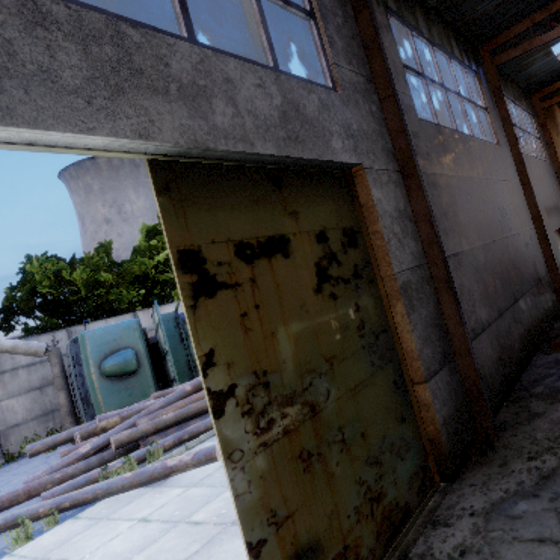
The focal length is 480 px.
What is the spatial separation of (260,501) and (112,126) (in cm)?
282

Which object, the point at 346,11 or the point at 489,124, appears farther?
the point at 489,124

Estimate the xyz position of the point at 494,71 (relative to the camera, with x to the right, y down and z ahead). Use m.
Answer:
(6.08, -5.93, 12.48)

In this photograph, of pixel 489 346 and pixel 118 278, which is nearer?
pixel 489 346

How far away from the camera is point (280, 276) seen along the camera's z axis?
175 inches

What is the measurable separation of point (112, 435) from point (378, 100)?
1026 cm

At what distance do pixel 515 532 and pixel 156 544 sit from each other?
4.84 meters

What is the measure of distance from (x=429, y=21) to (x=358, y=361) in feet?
26.2

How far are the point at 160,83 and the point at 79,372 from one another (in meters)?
15.7

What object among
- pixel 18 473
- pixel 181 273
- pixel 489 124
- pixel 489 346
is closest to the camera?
pixel 181 273

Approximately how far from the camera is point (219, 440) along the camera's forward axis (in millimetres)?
3606

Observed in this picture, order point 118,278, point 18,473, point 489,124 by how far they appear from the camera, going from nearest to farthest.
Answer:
point 489,124 < point 18,473 < point 118,278

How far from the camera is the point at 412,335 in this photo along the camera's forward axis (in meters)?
5.63

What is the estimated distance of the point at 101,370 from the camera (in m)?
16.7

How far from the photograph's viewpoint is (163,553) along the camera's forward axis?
679 cm

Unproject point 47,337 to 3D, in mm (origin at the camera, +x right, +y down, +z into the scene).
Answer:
(-8313, 1974, 19656)

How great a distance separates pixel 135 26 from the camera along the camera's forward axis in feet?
11.6

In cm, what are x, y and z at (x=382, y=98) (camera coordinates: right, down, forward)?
(146, -256, 647)

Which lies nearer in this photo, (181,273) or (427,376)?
(181,273)

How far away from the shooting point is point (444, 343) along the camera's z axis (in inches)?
246

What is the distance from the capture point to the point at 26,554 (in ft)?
27.9

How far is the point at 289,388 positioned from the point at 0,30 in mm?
3134

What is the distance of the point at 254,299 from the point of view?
4.15 meters
